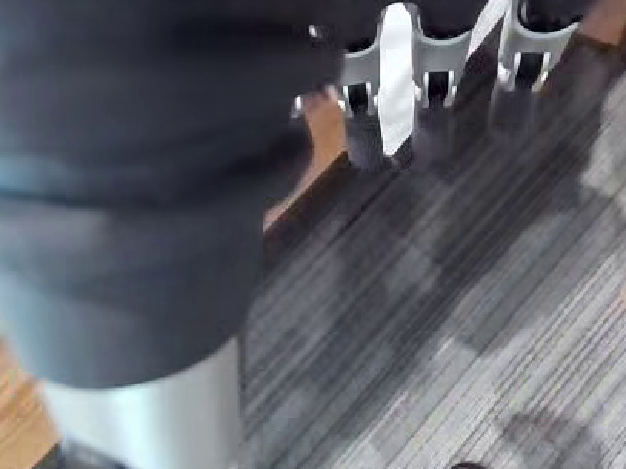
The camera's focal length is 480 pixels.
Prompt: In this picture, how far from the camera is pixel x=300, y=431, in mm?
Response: 609 mm

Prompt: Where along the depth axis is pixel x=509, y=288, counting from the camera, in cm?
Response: 60.7 cm

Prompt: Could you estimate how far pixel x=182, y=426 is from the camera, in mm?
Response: 83 mm

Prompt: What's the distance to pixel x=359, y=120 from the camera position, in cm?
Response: 17.7 cm

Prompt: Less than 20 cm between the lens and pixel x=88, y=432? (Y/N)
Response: Y

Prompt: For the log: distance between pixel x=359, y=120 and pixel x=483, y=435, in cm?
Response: 50.1 cm

